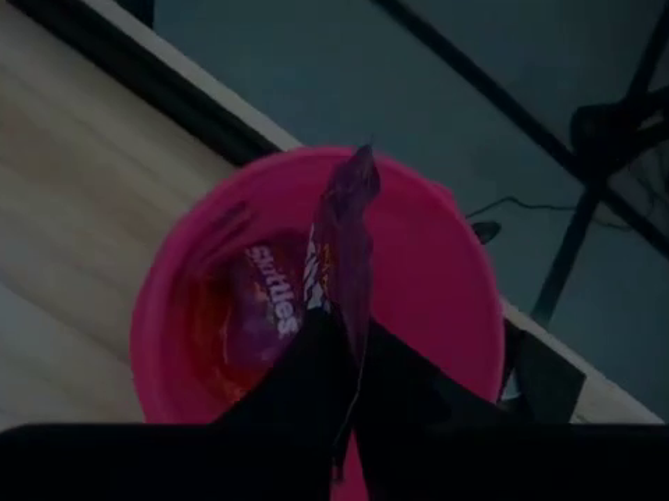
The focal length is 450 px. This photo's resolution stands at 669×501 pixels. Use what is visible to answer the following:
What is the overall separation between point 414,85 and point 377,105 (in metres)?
0.158

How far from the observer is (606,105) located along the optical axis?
66.23 inches

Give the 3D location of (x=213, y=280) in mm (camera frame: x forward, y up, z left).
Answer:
(255, -17, 69)

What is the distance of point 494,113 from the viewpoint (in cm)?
152.4

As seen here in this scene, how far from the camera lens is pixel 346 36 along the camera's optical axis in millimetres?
1351

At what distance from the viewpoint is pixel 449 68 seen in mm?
1480

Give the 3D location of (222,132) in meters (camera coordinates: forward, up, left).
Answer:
(0.272, 0.072, 0.069)

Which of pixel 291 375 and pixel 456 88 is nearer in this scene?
pixel 291 375

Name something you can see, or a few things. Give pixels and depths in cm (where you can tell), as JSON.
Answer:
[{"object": "pink bucket", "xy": [457, 292], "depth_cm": 21.0}, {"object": "purple candy", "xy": [343, 237]}]

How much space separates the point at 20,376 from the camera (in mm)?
222

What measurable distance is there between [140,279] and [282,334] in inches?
3.54

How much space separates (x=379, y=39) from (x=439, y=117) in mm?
300

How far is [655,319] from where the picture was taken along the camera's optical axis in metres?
1.678

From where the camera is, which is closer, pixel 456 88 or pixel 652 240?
pixel 456 88

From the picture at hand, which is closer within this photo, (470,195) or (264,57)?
(264,57)

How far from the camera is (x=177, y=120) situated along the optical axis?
0.885 ft

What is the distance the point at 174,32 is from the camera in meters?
1.154

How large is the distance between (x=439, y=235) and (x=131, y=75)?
0.653ft
